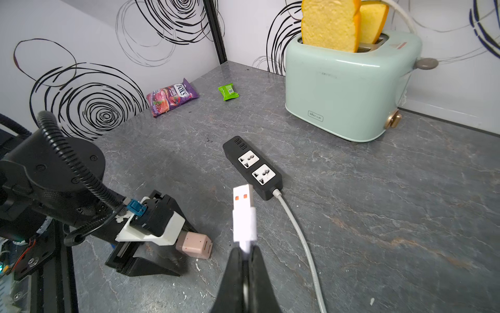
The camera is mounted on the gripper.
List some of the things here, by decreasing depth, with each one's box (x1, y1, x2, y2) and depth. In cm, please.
- purple snack bag: [146, 78, 199, 117], 61.1 cm
- green snack packet: [218, 83, 239, 101], 58.7 cm
- black power strip: [223, 136, 283, 201], 32.7 cm
- mint green toaster: [285, 31, 422, 142], 30.2 cm
- bread slice: [360, 1, 389, 44], 28.9 cm
- bread slice: [302, 0, 361, 52], 28.9 cm

